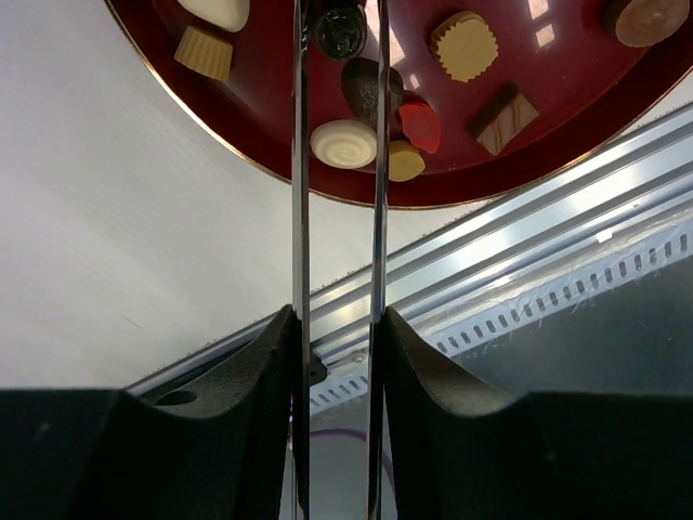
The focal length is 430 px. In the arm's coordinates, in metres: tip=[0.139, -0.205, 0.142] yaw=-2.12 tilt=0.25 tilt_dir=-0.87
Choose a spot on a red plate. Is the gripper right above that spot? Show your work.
Red plate: at (588, 83)
Going straight down, the gripper lands at: (323, 174)
Error right in the picture ≈ 0.149 m
Error up in the picture ≈ 0.046 m
Picture right, in the arm's axes = (cos(yaw), sin(yaw)) = (cos(-2.12), sin(-2.12)) = (-0.522, -0.853)
Picture up, in the arm's axes = (-sin(yaw), cos(yaw)) = (0.853, -0.522)
Move = error right * picture right + error up * picture up = 0.149 * (-0.522, -0.853) + 0.046 * (0.853, -0.522) = (-0.039, -0.151) m
Target = tip + move = (0.139, -0.205) + (-0.039, -0.151) = (0.100, -0.356) m
Distance to move = sqrt((-0.039)^2 + (-0.151)^2) = 0.156 m
Lined up (within 0.02 m)? 0.156 >= 0.02, so no
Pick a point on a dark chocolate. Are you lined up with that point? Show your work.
Dark chocolate: at (340, 29)
Going straight down, the gripper lands at: (323, 174)
Error right in the picture ≈ 0.010 m
Error up in the picture ≈ 0.074 m
Picture right, in the arm's axes = (cos(yaw), sin(yaw)) = (cos(-2.12), sin(-2.12)) = (-0.522, -0.853)
Picture up, in the arm's axes = (-sin(yaw), cos(yaw)) = (0.853, -0.522)
Move = error right * picture right + error up * picture up = 0.010 * (-0.522, -0.853) + 0.074 * (0.853, -0.522) = (0.058, -0.047) m
Target = tip + move = (0.139, -0.205) + (0.058, -0.047) = (0.197, -0.252) m
Distance to move = sqrt(0.058^2 + (-0.047)^2) = 0.075 m
Lined up (within 0.02 m)? 0.075 >= 0.02, so no
